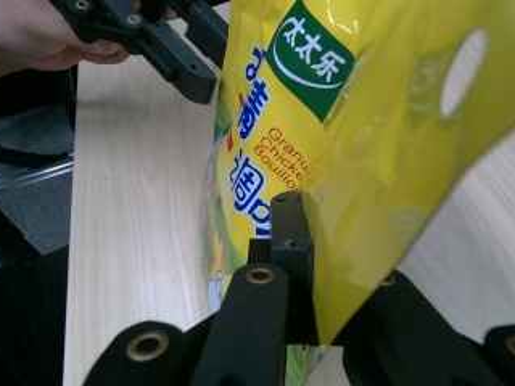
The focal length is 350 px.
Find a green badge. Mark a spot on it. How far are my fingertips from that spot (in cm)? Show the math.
Where the fingertips would meet: at (292, 213), depth ≈ 11.2 cm
Green badge: at (309, 60), depth ≈ 9.7 cm
Ahead = object depth − fingertip depth = 9.7 − 11.2 = -1.5 cm
Right of the fingertips ≈ 0.4 cm
Down from the fingertips ≈ -4.3 cm
Distance = √(ahead² + right² + down²) = √((-1.5)² + 0.4² + (-4.3)²) = 4.6 cm
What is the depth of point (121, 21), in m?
0.17
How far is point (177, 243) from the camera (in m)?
0.24
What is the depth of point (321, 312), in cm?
7.6
